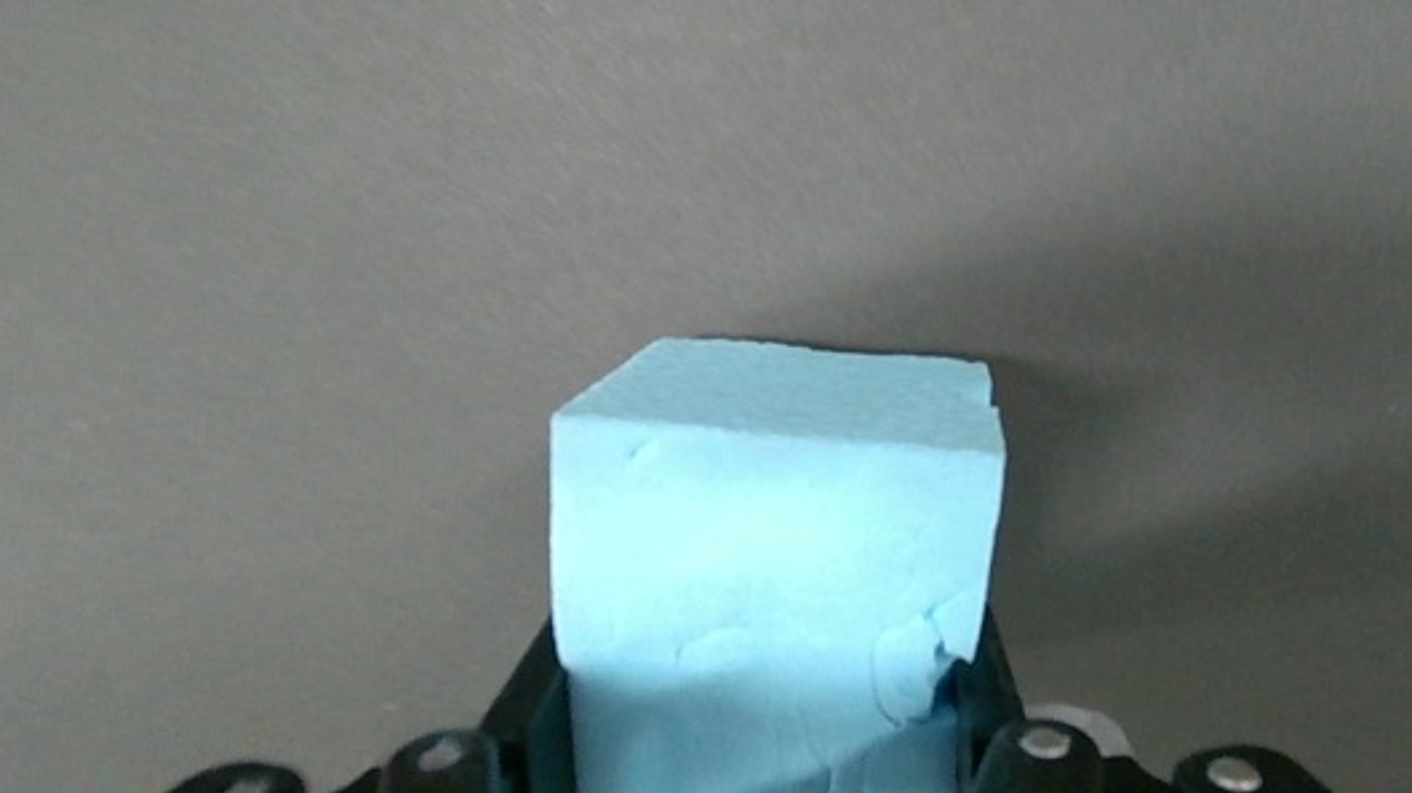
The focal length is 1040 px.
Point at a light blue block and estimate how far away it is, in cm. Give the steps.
Position in the image: (772, 513)
Endpoints: (554, 598), (977, 634)
Size in pixels = √((977 - 554)² + (634 - 598)²) = 425 px
Actual size ≈ 5.8 cm
Depth = focal length × actual size / size in pixels = 1040 × 5.8 / 425 = 14.2 cm
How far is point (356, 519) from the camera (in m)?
0.207
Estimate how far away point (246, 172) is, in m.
0.201
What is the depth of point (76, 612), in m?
0.216
